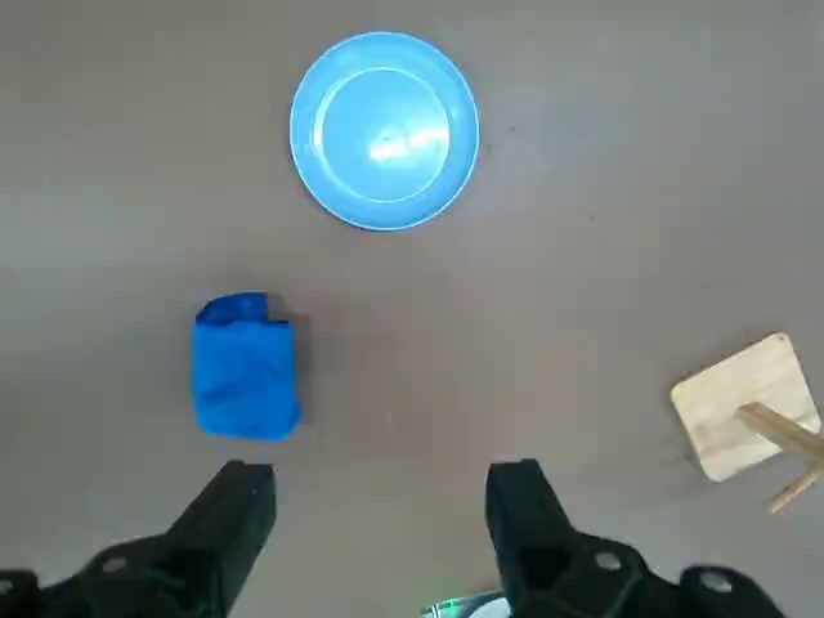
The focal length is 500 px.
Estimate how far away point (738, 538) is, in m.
0.695
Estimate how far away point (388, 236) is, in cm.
56.7
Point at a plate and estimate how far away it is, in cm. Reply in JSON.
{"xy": [384, 129], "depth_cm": 53.3}
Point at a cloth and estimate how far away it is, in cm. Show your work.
Pixel: (246, 368)
Edges: (245, 292), (245, 437)
Span in pixels = 437 - 292 = 145 px
Actual span ≈ 17.0 cm
Depth = focal length * actual span / span in pixels = 500 * 17.0 / 145 = 58.6 cm
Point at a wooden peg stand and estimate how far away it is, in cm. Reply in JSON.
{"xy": [747, 412], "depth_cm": 61.9}
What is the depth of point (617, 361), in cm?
61.8
